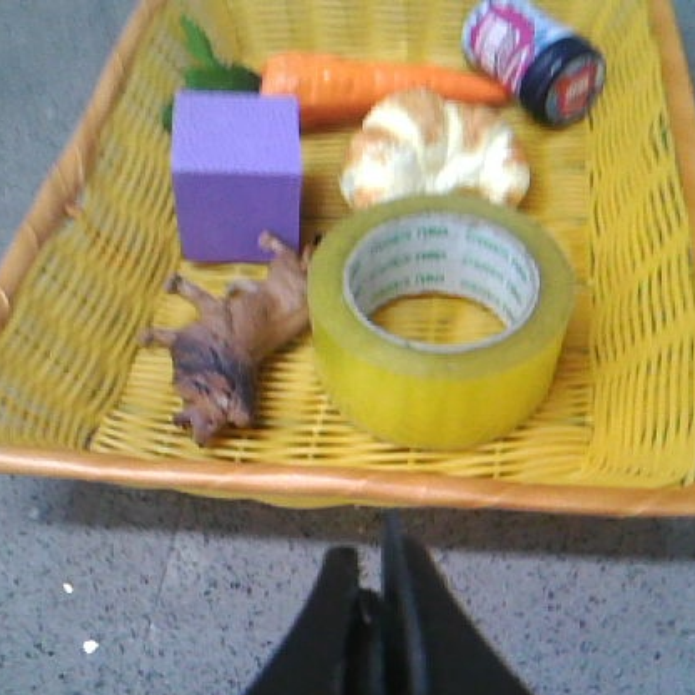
The approach depth from the fingertips to the carrot is about 15 inches.
As shown by the wrist cam, the gripper reaches the purple block in aim by moving up.
The along-axis distance from the fingertips to the purple block works out to 12 inches.
From the fingertips, the distance to the tape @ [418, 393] comes to 8 inches.
The carrot is positioned to the gripper's left.
